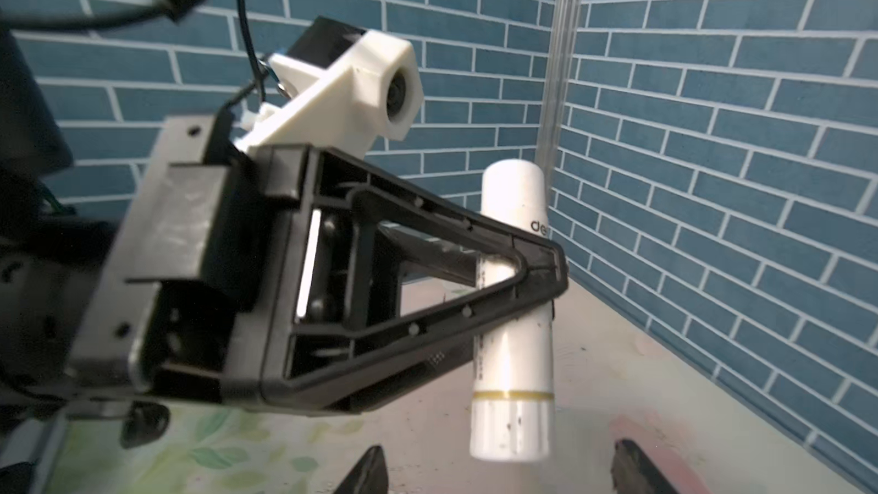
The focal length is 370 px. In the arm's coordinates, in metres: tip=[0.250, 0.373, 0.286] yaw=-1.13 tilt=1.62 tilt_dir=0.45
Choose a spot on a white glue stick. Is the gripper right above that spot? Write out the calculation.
White glue stick: at (512, 339)
Where the gripper would land: (490, 468)
Error right in the picture ≈ 0.004 m
Error up in the picture ≈ 0.023 m
Picture right, in the arm's axes = (cos(yaw), sin(yaw)) = (cos(-1.13), sin(-1.13)) = (0.427, -0.904)
Picture up, in the arm's axes = (-sin(yaw), cos(yaw)) = (0.904, 0.427)
Move = error right × picture right + error up × picture up = 0.004 × (0.427, -0.904) + 0.023 × (0.904, 0.427) = (0.023, 0.006) m
Target = tip + move = (0.250, 0.373) + (0.023, 0.006) = (0.273, 0.379) m
Distance to move = √(0.023² + 0.006²) = 0.024 m
Lined up (within 0.02 m)? 0.024 ≥ 0.02, so no
